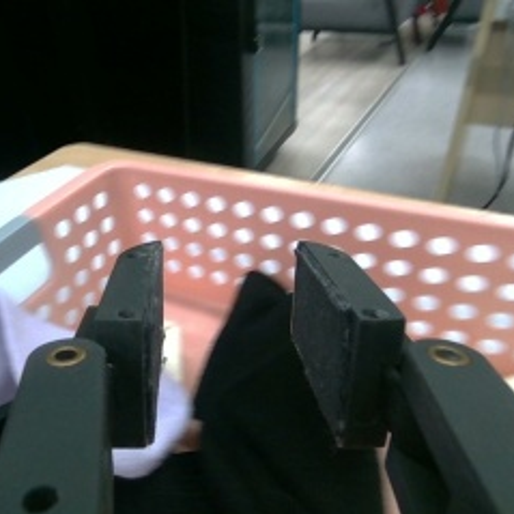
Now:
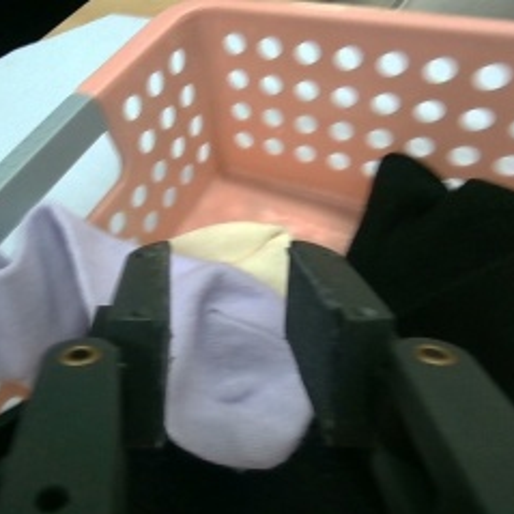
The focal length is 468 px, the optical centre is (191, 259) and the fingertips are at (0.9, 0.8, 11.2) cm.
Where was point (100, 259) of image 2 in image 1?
[26, 333]
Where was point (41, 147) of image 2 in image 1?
out of view
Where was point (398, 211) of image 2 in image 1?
[252, 311]
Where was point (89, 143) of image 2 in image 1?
[26, 250]
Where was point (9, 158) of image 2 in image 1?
out of view
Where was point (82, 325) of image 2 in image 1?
[5, 381]
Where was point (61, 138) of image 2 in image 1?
[6, 244]
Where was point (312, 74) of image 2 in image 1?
[195, 213]
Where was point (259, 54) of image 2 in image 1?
[159, 199]
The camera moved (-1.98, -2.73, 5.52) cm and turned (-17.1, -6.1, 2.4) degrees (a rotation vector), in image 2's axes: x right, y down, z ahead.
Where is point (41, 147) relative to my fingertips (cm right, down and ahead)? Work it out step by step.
Match in image 1: out of view, so can't triangulate
Depth by eye ≈ 14.5 cm
Right of the camera = (x − centre x) × depth ÷ focal length = (41 − 191) × 14.5 ÷ 468 = -4.6 cm
Down from the camera = (y − centre y) × depth ÷ focal length = (147 − 259) × 14.5 ÷ 468 = -3.5 cm
Offset = (right, down, depth) − fingertips = (-4.6, -3.5, 14.5) − (0.9, 0.8, 11.2) = (-5.5, -4.3, 3.3) cm
Between the fingers? no
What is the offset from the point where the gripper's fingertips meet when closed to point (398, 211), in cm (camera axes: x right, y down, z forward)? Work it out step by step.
Match in image 1: (252, 311)
Lens distortion: small
Corrected for the turn = (252, 311) rotated by (17.1, 6.1, -2.4) degrees = (304, 166)
Disparity in x = 304 − 398 = -94 px
Pixels from centre = 304 − 191 = 113 px
Depth = (focal length × move right − pixels from centre × move ahead) ÷ disparity = (468 × (-1.98) − 113 × 5.52) ÷ (-94) = (-926.64 − 623.76) ÷ (-94) = -1550.4 ÷ (-94) = 16.5 cm
Right of the camera = (x − centre x) × depth ÷ focal length = (398 − 191) × 16.5 ÷ 468 = 7.3 cm
Down from the camera = (y − centre y) × depth ÷ focal length = (211 − 259) × 16.5 ÷ 468 = -1.7 cm
Offset = (right, down, depth) − fingertips = (7.3, -1.7, 16.5) − (0.9, 0.8, 11.2) = (6.4, -2.5, 5.3) cm
Between the fingers? no
